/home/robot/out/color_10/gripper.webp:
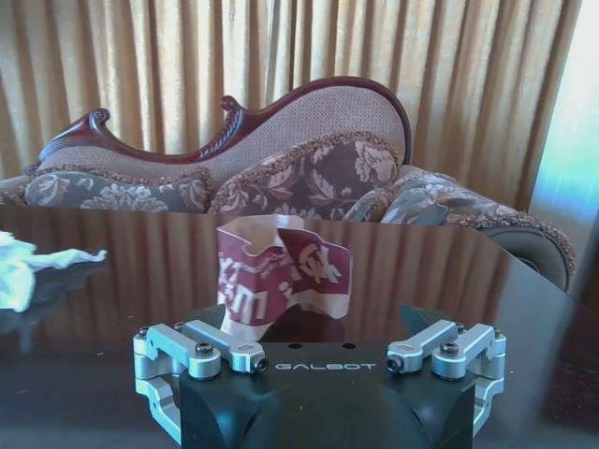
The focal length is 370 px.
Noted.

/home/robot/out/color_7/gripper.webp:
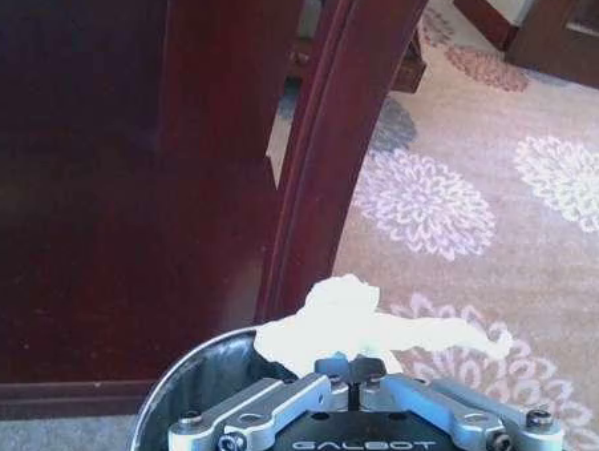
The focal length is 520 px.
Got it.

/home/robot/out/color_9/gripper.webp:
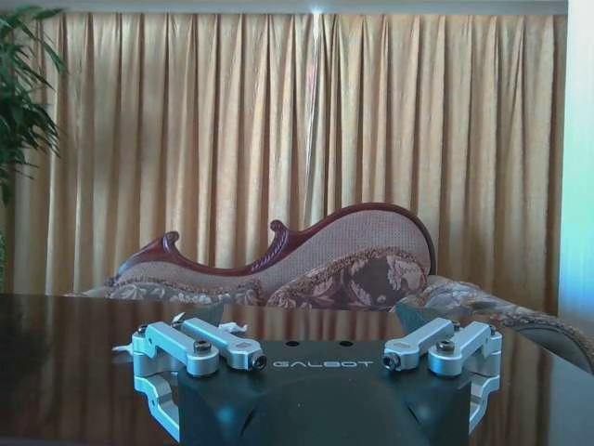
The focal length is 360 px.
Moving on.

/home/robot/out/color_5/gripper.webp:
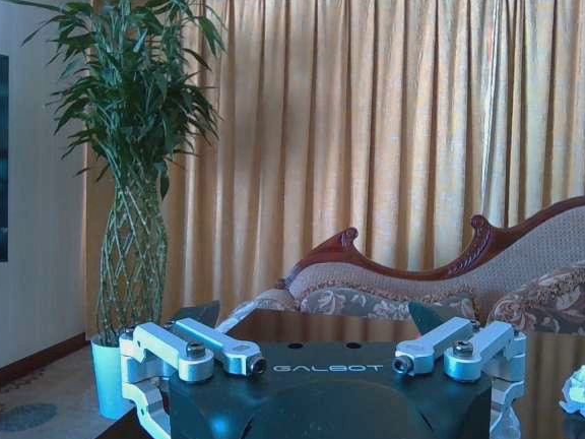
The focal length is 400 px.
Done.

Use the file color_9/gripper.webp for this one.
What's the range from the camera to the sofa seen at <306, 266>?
The range from the camera to the sofa seen at <306, 266> is 1.79 m.
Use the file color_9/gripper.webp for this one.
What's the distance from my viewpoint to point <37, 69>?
From the lens, point <37, 69> is about 2.43 m away.
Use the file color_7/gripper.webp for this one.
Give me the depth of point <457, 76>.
Point <457, 76> sits 1.53 m from the camera.
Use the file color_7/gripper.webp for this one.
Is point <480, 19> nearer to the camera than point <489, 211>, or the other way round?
Of point <489, 211> and point <480, 19>, the one in front from the camera's view is point <489, 211>.
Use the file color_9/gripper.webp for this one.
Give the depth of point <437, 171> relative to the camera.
The depth of point <437, 171> is 2.34 m.
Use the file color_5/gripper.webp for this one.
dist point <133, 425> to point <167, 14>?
A string stretched from point <133, 425> to point <167, 14> would measure 2.18 m.
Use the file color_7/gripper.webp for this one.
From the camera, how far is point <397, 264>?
Measured from the camera, point <397, 264> is 0.88 m away.
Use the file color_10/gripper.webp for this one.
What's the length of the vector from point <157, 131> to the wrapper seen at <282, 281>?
The actual distance between point <157, 131> and the wrapper seen at <282, 281> is close to 2.09 m.
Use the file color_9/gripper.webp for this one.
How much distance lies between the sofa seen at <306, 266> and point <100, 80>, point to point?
The segment joining the sofa seen at <306, 266> and point <100, 80> has a length of 1.92 m.
